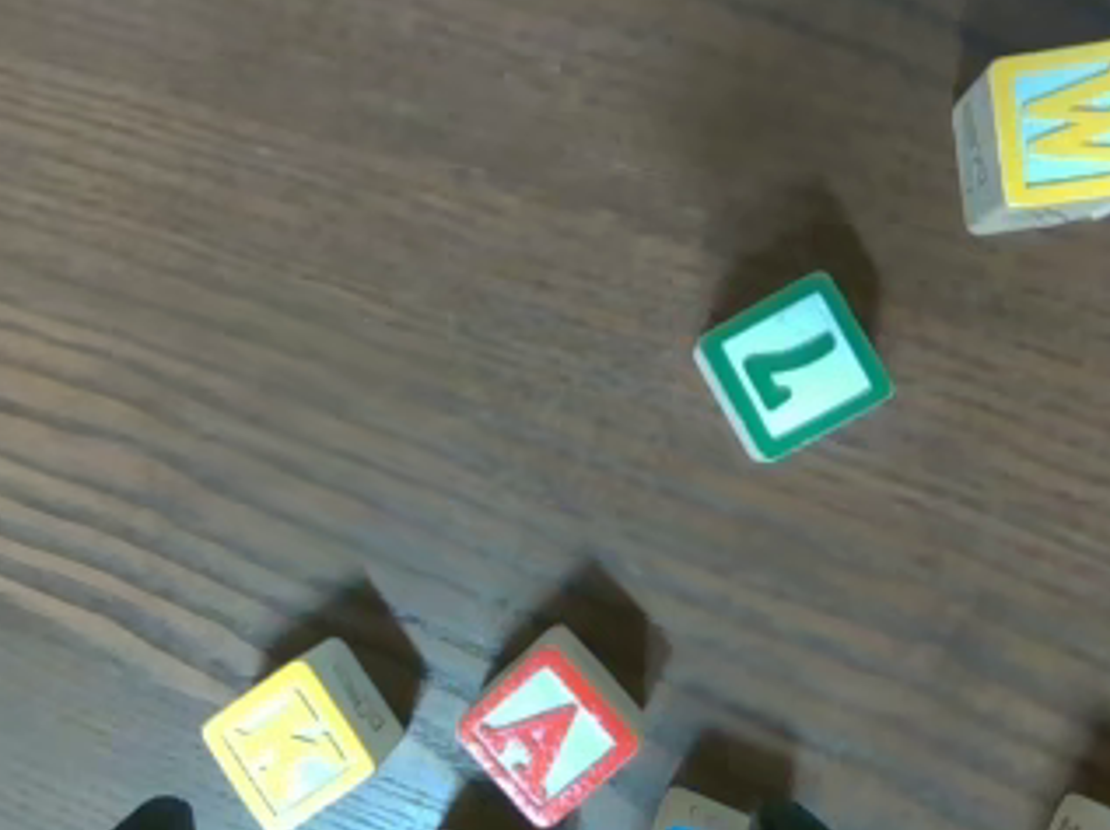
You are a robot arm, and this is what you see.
<question>In photo terms, if a rope tied to the wooden cube located at x=302, y=737 is pulled leftwards, does the wooden cube located at x=302, y=737 move away from the centre or toward the centre?</question>
<answer>away from the centre</answer>
<question>Moving sideways, through which edge could the wooden cube located at x=302, y=737 leave the frame after the shorter trip: right or left?</question>
<answer>left</answer>
